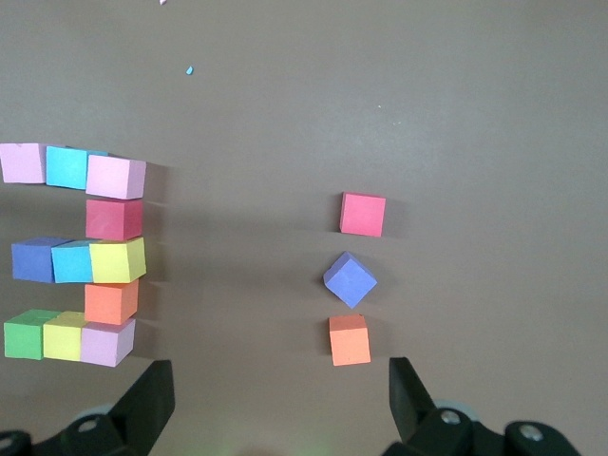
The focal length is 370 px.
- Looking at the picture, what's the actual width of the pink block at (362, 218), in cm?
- around 6.2 cm
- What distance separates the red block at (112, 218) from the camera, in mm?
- around 554 mm
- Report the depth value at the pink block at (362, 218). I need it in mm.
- around 549 mm
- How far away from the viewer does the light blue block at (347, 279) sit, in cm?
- around 56.4 cm
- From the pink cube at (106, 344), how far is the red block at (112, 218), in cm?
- around 20.6 cm
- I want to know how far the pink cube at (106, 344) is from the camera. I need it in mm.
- around 587 mm
